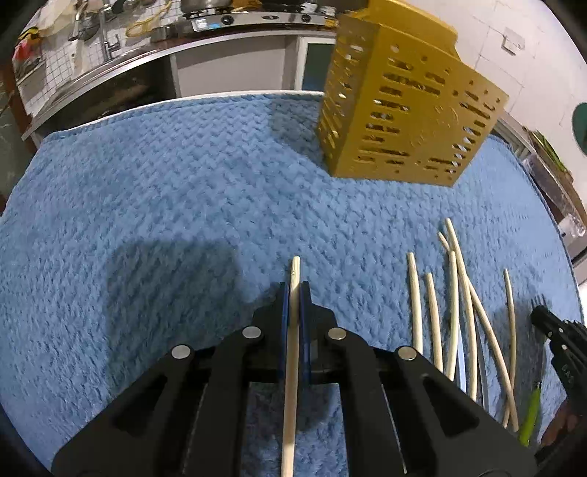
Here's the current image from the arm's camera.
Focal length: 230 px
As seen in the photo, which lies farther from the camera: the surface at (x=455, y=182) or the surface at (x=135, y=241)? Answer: The surface at (x=455, y=182).
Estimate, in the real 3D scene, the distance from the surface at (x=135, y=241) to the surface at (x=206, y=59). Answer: 0.893m.
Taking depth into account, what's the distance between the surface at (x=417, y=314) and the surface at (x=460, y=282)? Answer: 0.057m.
